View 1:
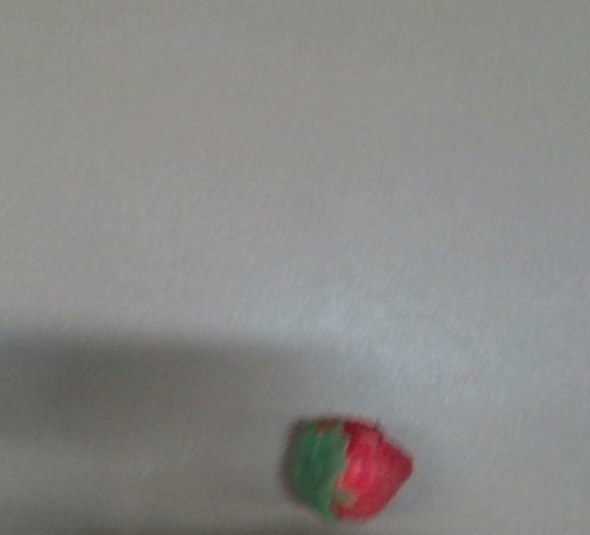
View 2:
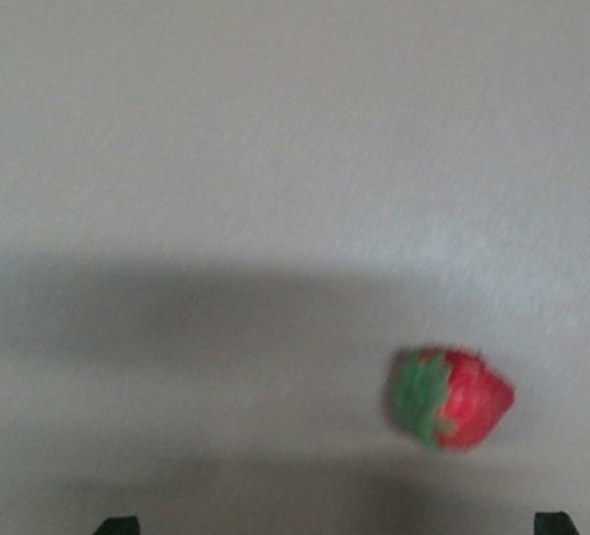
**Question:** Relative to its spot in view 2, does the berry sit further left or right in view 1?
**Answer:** left

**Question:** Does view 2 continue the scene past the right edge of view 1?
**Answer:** no

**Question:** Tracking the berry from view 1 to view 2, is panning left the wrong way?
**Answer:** yes

